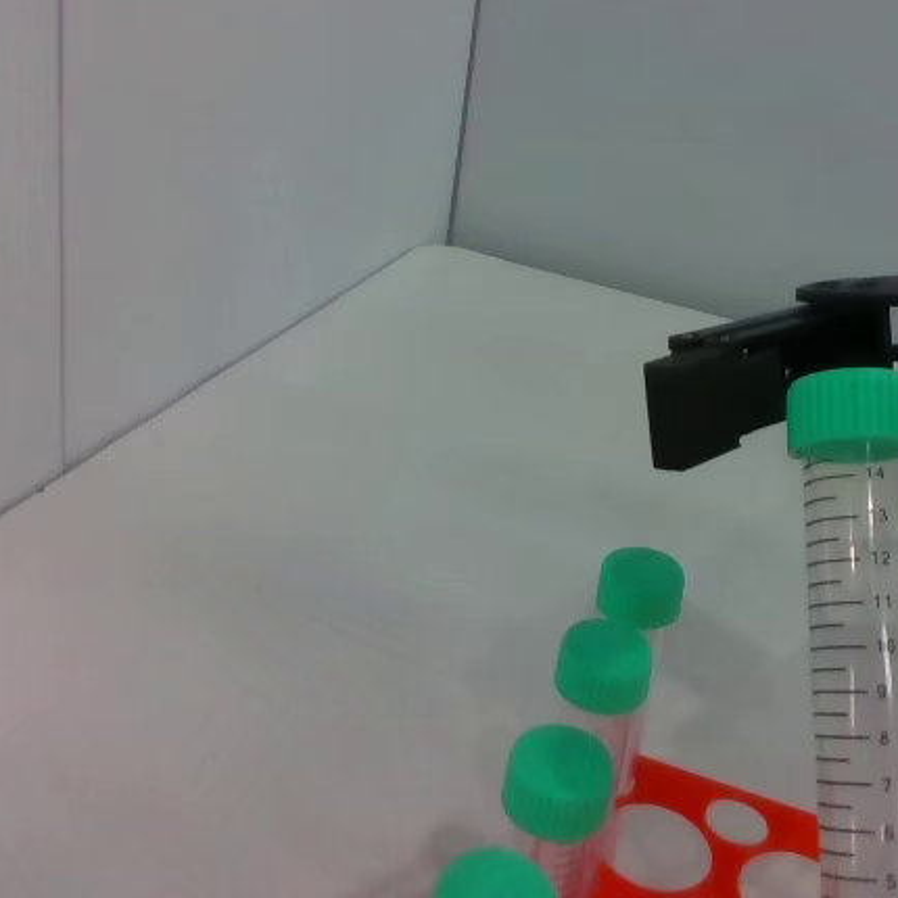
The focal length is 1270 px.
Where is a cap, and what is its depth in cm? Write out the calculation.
Position in the image: (562, 771)
Endpoints: (547, 840), (570, 728)
Apparent size = √((570 - 547)² + (840 - 728)²) = 114 px
Real size ≈ 2.2 cm
Distance from the camera = focal length × real size / apparent size = 1270 × 2.2 / 114 = 24.5 cm
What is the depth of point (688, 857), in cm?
32.0
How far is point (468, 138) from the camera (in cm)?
82.4
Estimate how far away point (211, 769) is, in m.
0.39
